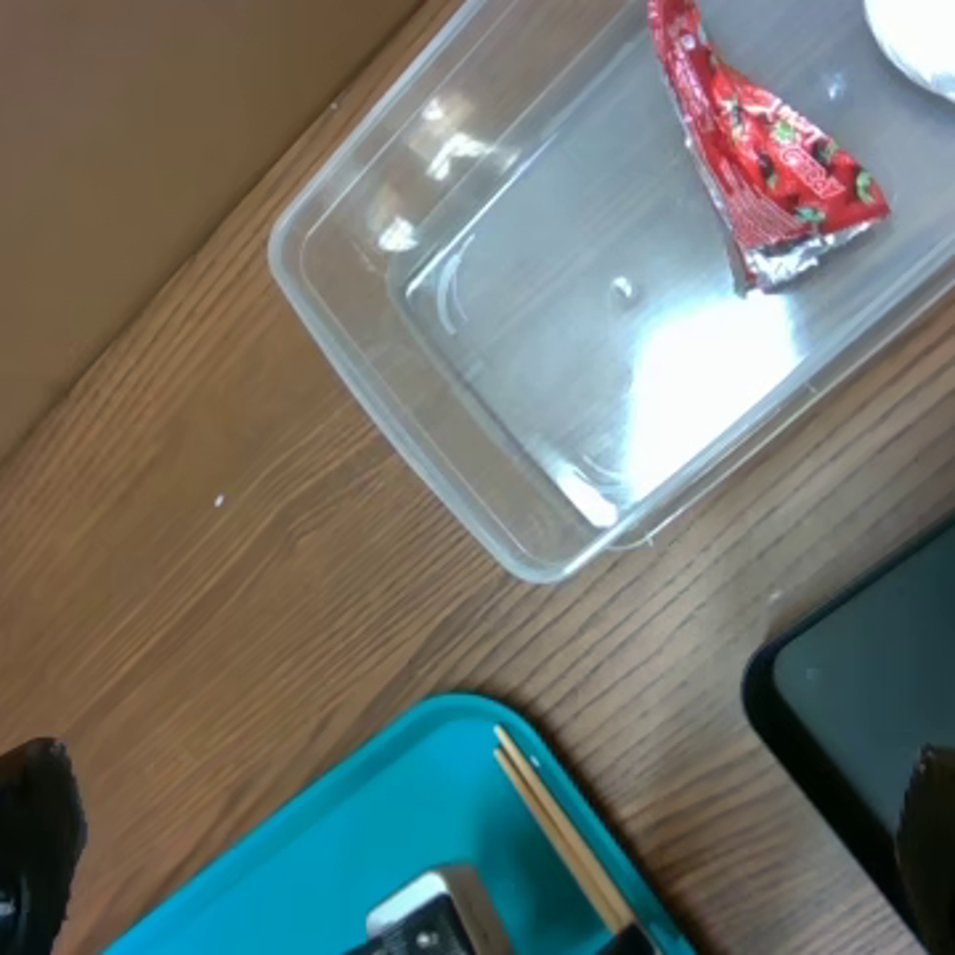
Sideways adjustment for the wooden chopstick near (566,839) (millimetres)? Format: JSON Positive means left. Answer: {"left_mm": -36}
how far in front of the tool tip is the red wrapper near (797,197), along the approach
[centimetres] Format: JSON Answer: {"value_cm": 30.5}
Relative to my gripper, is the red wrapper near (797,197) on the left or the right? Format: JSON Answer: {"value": "right"}
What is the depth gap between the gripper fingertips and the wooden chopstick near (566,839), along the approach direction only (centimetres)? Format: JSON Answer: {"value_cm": 22.5}
